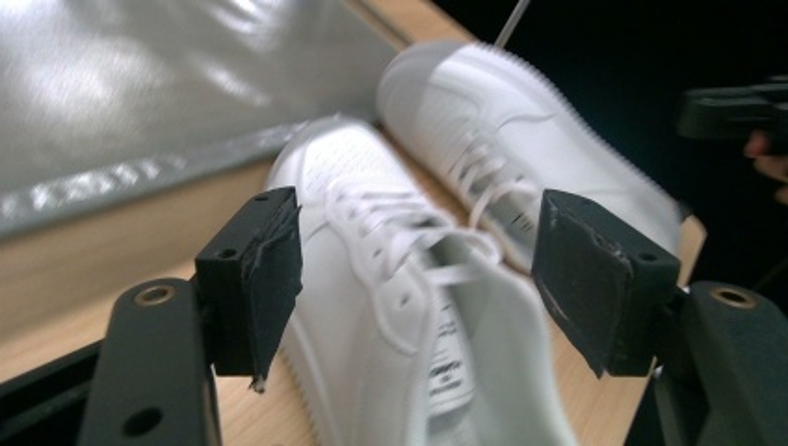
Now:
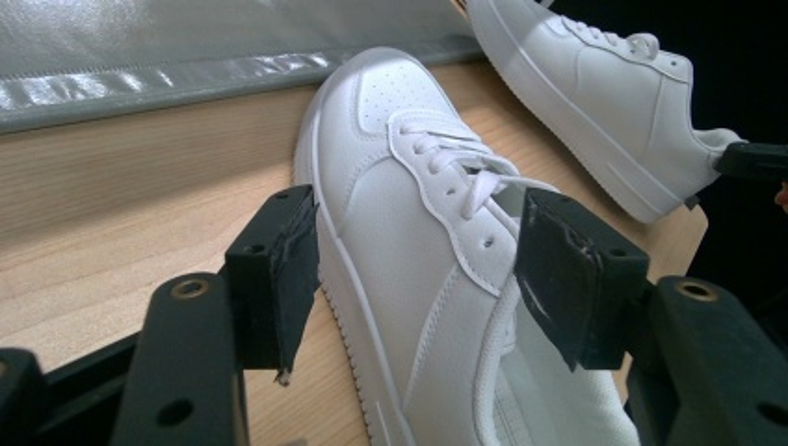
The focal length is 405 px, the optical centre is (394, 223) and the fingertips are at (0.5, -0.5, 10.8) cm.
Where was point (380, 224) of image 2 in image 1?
[319, 290]
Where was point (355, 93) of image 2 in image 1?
[299, 165]
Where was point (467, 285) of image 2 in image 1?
[385, 345]
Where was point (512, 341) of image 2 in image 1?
[465, 391]
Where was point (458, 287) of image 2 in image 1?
[379, 346]
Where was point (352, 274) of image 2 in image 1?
[302, 341]
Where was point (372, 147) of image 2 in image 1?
[312, 216]
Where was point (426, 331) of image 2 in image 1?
[358, 393]
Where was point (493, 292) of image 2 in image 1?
[408, 351]
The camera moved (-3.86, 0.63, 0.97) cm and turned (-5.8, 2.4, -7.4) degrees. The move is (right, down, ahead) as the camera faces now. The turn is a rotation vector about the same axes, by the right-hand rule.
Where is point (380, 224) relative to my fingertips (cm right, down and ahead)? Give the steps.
Match in image 1: (319, 290)
Lens distortion: small
Corrected for the turn = (319, 290) rotated by (5.8, -2.4, 7.4) degrees = (297, 238)
Shift in x = 297 - 380 = -83 px
Pixels from centre = 297 - 394 = -97 px
Depth = (focal length * move right - pixels from centre * move ahead) / shift = (405 * (-3.86) - (-97) * 0.97) / (-83) = (-1563.3 - (-94.09)) / (-83) = -1469.21 / (-83) = 17.7 cm
Right of the camera = (x - centre x) * depth / focal length = (380 - 394) * 17.7 / 405 = -0.6 cm
Down from the camera = (y - centre y) * depth / focal length = (224 - 223) * 17.7 / 405 = 0.0 cm
From the fingertips = (right, down, depth) - fingertips = (-0.6, 0.0, 17.7) - (0.5, -0.5, 10.8) = (-1.1, 0.5, 6.9) cm
Between the fingers? no
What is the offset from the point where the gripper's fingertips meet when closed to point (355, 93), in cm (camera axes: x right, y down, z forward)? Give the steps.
Match in image 1: (299, 165)
Lens distortion: small
Corrected for the turn = (299, 165) rotated by (5.8, -2.4, 7.4) degrees = (290, 108)
Shift in x = 290 - 355 = -65 px
Pixels from centre = 290 - 394 = -104 px
Depth = (focal length * move right - pixels from centre * move ahead) / shift = (405 * (-3.86) - (-104) * 0.97) / (-65) = (-1563.3 - (-100.88)) / (-65) = -1462.42 / (-65) = 22.5 cm
Right of the camera = (x - centre x) * depth / focal length = (355 - 394) * 22.5 / 405 = -2.2 cm
Down from the camera = (y - centre y) * depth / focal length = (93 - 223) * 22.5 / 405 = -7.2 cm
From the fingertips = (right, down, depth) - fingertips = (-2.2, -7.2, 22.5) - (0.5, -0.5, 10.8) = (-2.7, -6.7, 11.7) cm
Between the fingers? no
